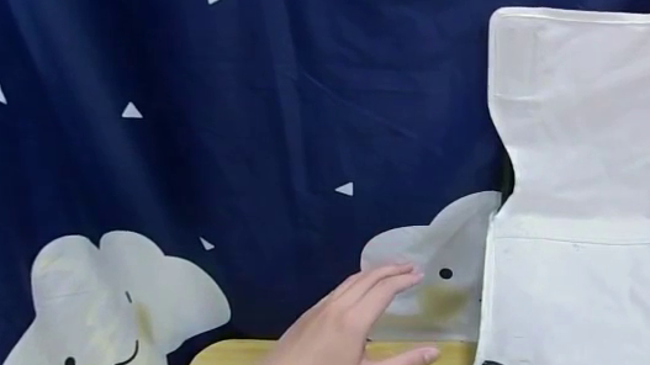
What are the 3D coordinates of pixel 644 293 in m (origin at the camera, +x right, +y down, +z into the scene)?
(0.326, 0.127, 0.537)

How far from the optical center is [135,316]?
825 millimetres

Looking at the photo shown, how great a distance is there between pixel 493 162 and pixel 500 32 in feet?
0.623

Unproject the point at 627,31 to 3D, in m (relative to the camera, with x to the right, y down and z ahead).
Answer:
(0.295, -0.172, 0.539)

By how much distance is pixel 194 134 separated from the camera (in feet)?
2.599

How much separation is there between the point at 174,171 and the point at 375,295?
43.5 centimetres

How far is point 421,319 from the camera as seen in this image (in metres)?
0.810

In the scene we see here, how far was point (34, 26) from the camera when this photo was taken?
738 millimetres

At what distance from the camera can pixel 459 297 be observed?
78.8cm

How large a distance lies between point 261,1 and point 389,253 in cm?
36.1

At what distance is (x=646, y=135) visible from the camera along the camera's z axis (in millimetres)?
575

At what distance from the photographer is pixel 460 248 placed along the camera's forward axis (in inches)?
30.27

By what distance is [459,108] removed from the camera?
2.246 feet

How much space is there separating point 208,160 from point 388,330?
0.348 meters

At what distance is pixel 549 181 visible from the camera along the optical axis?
63.0 cm

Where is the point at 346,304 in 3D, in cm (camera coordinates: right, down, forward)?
(1.6, 10.7, 46.7)
